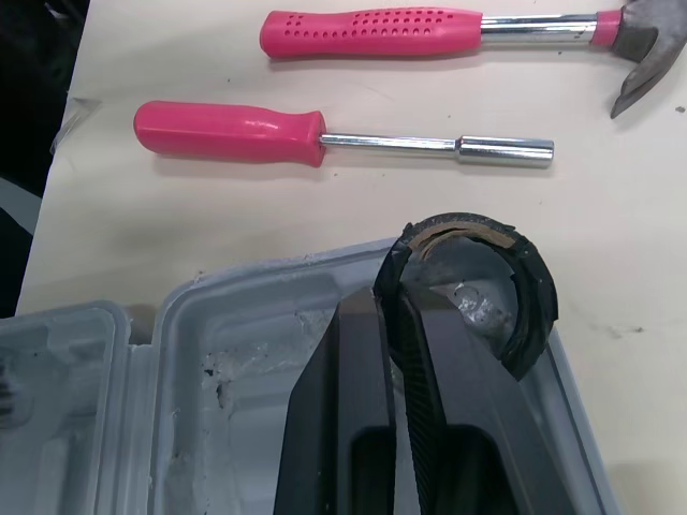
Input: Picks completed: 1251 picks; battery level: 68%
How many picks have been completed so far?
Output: So far, 1251 picks have been completed.
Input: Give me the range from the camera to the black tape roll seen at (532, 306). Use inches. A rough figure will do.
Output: 4 inches
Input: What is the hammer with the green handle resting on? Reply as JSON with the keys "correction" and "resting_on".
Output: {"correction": "The hammer's handle is pink, not green.", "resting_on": "a pale, off-white surface"}
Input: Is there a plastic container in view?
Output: Yes, there is a grey plastic container in view.
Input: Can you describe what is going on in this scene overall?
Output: A dark gripper is holding a worn black ring, which looks like a roll of tape, over an open grey plastic container. Two tools with pink handles, one of them a claw hammer, lie on a pale surface beyond it.
